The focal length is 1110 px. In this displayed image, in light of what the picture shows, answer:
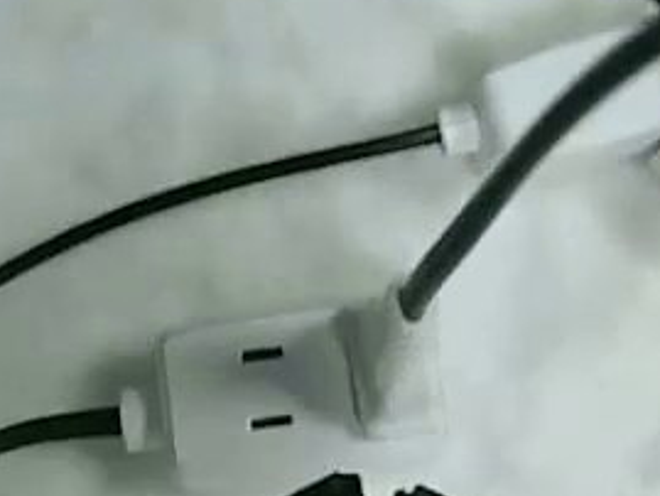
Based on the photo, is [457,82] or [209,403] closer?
[209,403]

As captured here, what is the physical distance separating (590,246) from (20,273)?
0.360ft

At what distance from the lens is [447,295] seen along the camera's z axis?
214mm

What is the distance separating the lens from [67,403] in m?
0.21

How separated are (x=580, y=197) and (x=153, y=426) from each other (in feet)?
0.31

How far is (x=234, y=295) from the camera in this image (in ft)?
0.70

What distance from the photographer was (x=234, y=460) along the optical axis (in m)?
0.20

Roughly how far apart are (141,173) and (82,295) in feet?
0.09

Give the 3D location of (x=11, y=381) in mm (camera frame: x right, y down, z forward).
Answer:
(-59, 25, 209)

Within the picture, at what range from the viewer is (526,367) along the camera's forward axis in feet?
0.69

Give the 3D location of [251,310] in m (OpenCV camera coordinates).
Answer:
(-0.015, 0.012, 0.214)

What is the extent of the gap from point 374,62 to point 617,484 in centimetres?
9.8

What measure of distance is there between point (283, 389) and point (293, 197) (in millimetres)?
40

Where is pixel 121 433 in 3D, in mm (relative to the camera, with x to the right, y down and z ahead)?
(-38, 34, 204)

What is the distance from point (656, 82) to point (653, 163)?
19mm

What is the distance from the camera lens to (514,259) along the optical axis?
217mm

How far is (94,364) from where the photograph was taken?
0.690 ft

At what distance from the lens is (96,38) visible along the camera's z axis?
0.23 meters

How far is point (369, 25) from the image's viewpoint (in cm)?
23.5
